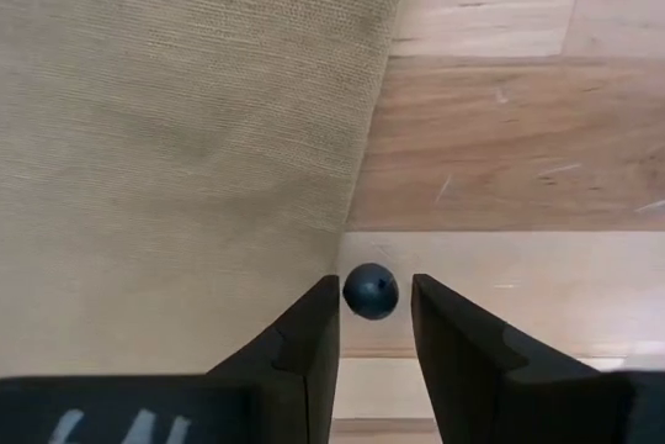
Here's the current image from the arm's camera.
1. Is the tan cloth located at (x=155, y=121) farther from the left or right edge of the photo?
right
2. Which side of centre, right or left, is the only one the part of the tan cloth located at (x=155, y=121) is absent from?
right
